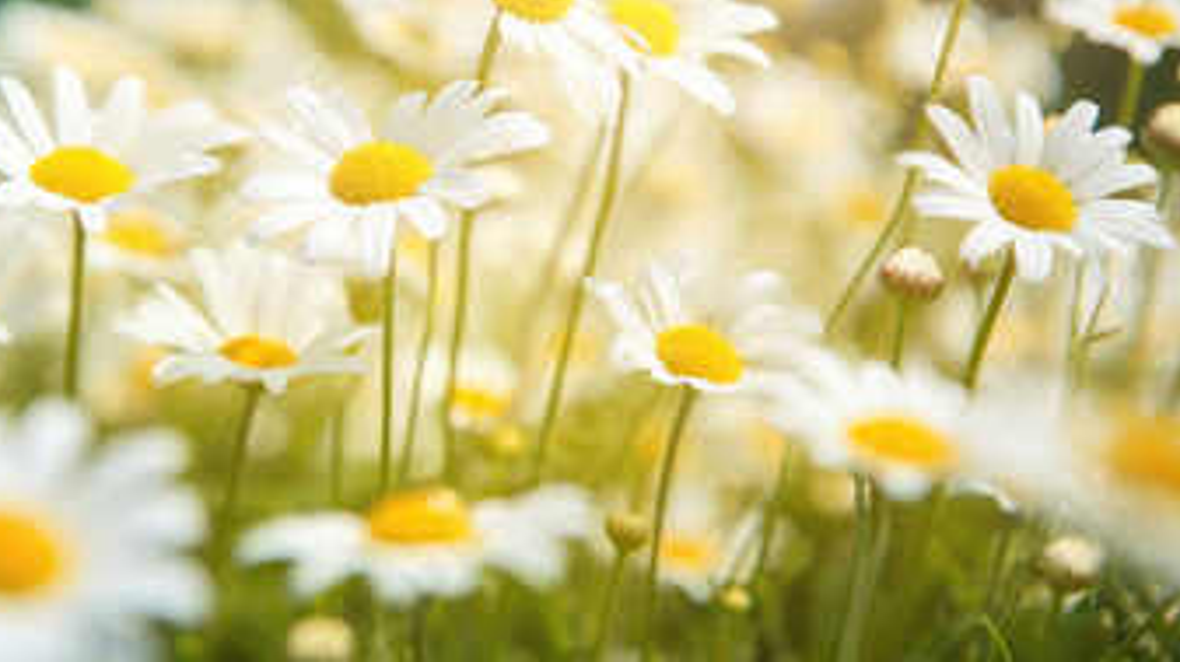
**Which is the more distant of the green stem @ (943, 61) and the daisy flower @ (425, 541)? Use a full sentence.**
For the green stem @ (943, 61) versus the daisy flower @ (425, 541), the deeper object is the green stem.

**How far are the daisy flower @ (425, 541) and the green stem @ (943, 61) from each other? No need to be exact. Use a full sentence.**
distance from the daisy flower @ (425, 541) to the green stem @ (943, 61) is roughly 111 millimeters

**I need the length of the daisy flower @ (425, 541). No need to be exact. Use a full sentence.**
Measured end to end, the daisy flower @ (425, 541) is approximately 41 millimeters.

